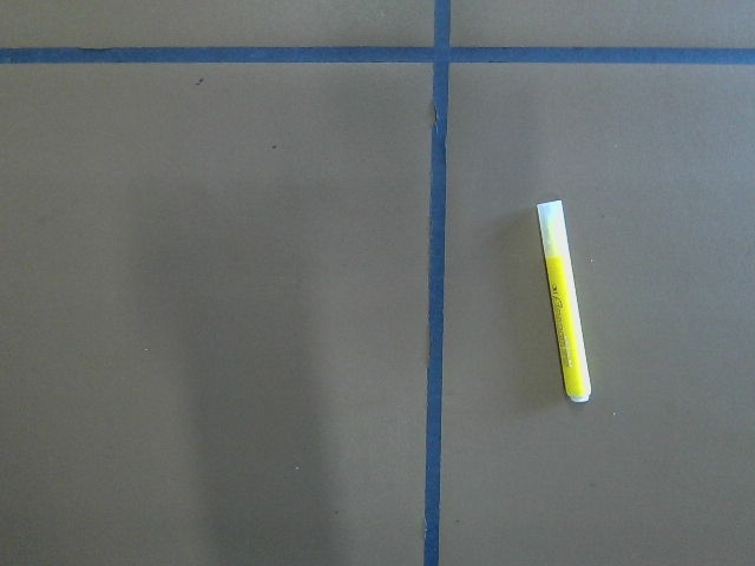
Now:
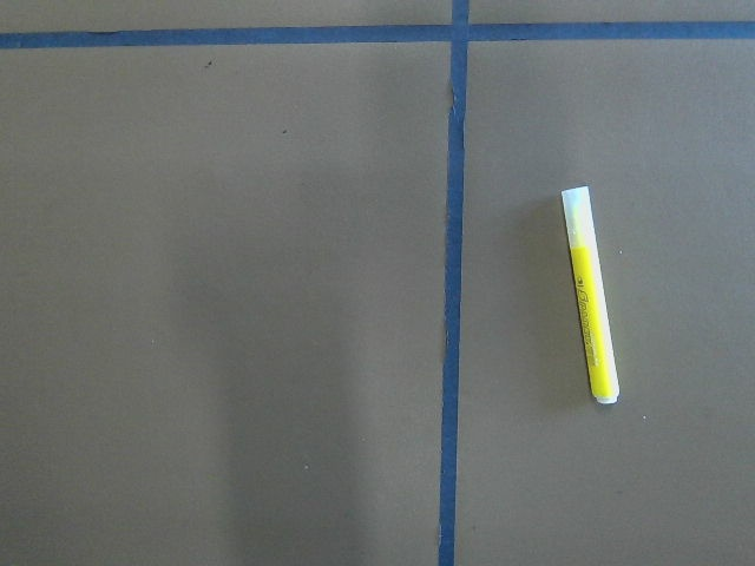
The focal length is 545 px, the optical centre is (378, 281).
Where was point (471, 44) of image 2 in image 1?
[452, 65]
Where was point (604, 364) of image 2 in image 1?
[577, 366]
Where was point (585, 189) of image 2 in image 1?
[559, 202]
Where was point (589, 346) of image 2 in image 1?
[563, 348]
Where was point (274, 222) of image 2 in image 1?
[265, 233]
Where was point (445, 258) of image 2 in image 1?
[428, 268]
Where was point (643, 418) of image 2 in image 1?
[613, 414]
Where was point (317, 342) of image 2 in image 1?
[308, 348]
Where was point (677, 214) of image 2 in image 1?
[643, 225]
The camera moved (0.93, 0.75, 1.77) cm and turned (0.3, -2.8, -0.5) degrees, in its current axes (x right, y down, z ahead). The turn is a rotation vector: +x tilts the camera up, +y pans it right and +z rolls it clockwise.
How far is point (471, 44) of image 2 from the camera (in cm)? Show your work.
In image 1: (452, 65)
Lens distortion: small
Corrected for the turn = (452, 65) rotated by (-0.3, 2.8, 0.5) degrees = (481, 67)
Disparity in y = 67 - 44 = 23 px
Pixels from centre = 67 - 281 = -214 px
Depth = (focal length · move down - pixels from centre · move ahead) / disparity = (545 · 0.75 - (-214) · 1.77) / 23 = (408.75 - (-378.78)) / 23 = 787.53 / 23 = 34.2 cm
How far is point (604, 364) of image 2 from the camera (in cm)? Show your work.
In image 1: (577, 366)
Lens distortion: small
Corrected for the turn = (577, 366) rotated by (-0.3, 2.8, 0.5) degrees = (607, 372)
Disparity in y = 372 - 364 = 8 px, too small to triangulate
Depth ≈ 33.5 cm
